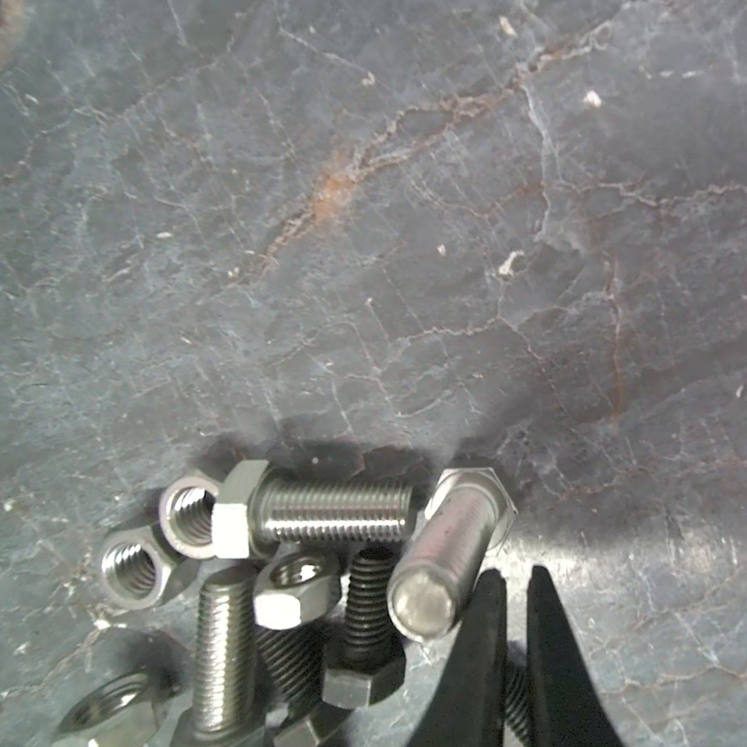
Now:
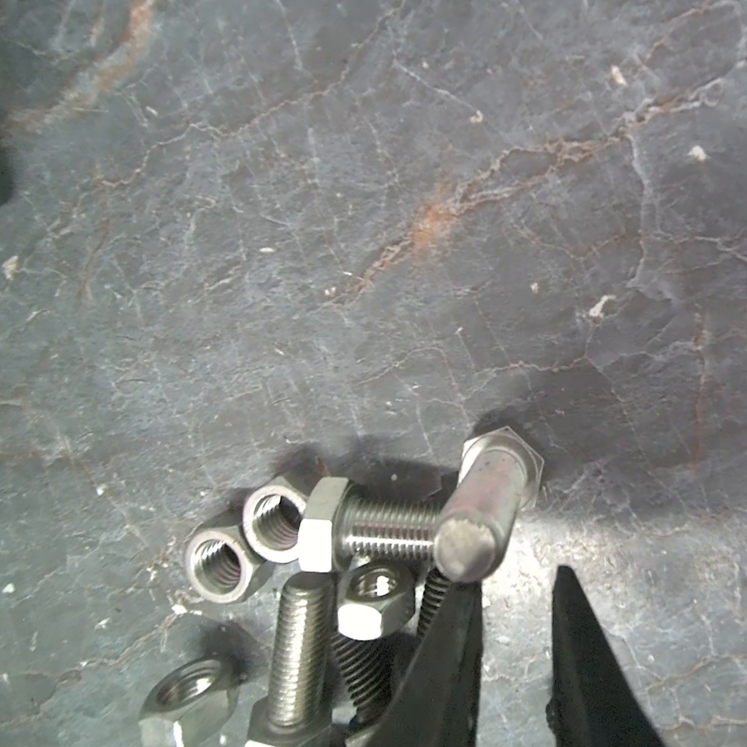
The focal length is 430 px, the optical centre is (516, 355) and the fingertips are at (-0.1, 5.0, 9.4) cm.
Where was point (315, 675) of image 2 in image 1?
[242, 674]
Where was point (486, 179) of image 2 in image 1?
[384, 142]
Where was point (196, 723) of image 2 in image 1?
[115, 739]
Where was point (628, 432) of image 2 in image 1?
[548, 390]
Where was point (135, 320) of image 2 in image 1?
[31, 321]
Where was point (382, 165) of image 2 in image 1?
[277, 136]
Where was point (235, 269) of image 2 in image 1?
[133, 257]
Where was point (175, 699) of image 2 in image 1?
[96, 718]
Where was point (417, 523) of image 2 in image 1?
[342, 502]
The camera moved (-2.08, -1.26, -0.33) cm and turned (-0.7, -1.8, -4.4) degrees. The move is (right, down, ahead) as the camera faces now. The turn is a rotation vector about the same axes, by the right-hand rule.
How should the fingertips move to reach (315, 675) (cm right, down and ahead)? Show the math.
Same point in image 1: (242, 674)
Lens distortion: small
With the camera's turn undone = (242, 674) rotated by (0.7, 1.8, 4.4) degrees = (240, 639)
Parallax in x = 240 - 315 = -75 px
Pixels from centre = 240 - 516 = -276 px
Depth = (focal length * move right - pixels from centre * move ahead) / parallax = (430 * (-2.08) - (-276) * (-0.33)) / (-75) = (-894.4 - 91.08) / (-75) = -985.48 / (-75) = 13.1 cm
Right of the camera: about -6.2 cm
Down from the camera: about 9.2 cm
Offset = (right, down, depth) - fingertips = (-6.2, 9.2, 13.1) - (-0.1, 5.0, 9.4) = (-6.1, 4.2, 3.7) cm
Would the fingertips close on that exact spot? no
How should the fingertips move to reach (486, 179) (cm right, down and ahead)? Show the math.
Same point in image 1: (384, 142)
Lens distortion: small
With the camera's turn undone = (384, 142) rotated by (0.7, 1.8, 4.4) degrees = (415, 128)
Parallax in x = 415 - 486 = -71 px
Pixels from centre = 415 - 516 = -101 px
Depth = (focal length * move right - pixels from centre * move ahead) / parallax = (430 * (-2.08) - (-101) * (-0.33)) / (-71) = (-894.4 - 33.33) / (-71) = -927.73 / (-71) = 13.1 cm
Right of the camera: about -0.9 cm
Down from the camera: about -5.0 cm
Offset = (right, down, depth) - fingertips = (-0.9, -5.0, 13.1) - (-0.1, 5.0, 9.4) = (-0.8, -10.0, 3.7) cm
Would the fingertips close on that exact spot? no
